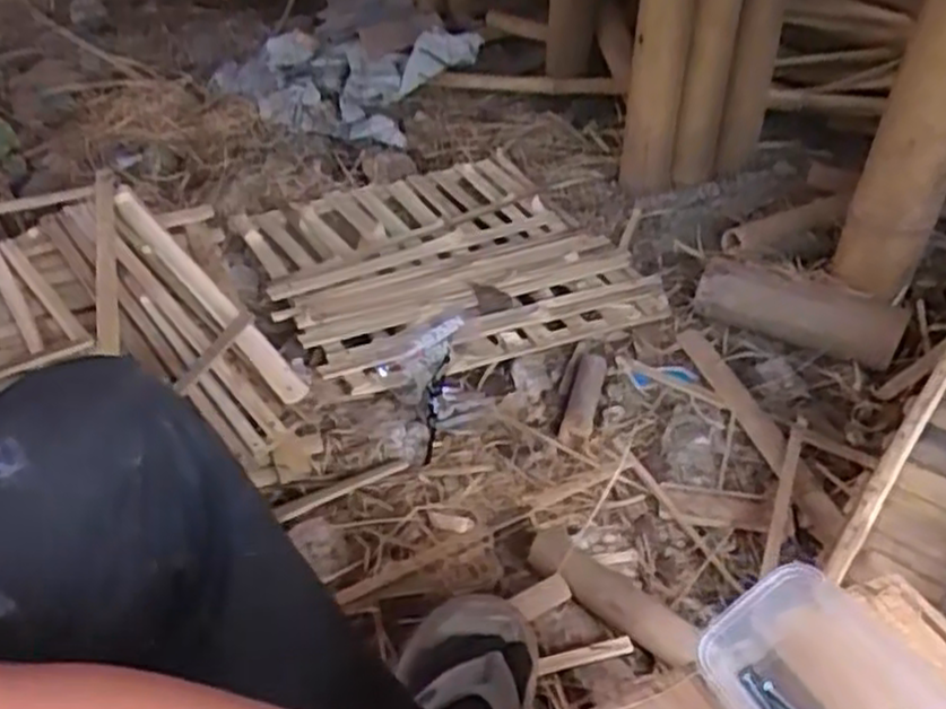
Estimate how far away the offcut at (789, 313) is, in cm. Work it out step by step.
Edges: (700, 277), (901, 339)
True size ≈ 28.7 cm
Size in the image = sqrt((901 - 700)^2 + (339 - 277)^2) = 210 px
Focal length ≈ 860 px
Distance from the camera = focal length * true size / size in the image = 860 * 28.7 / 210 = 117.5 cm
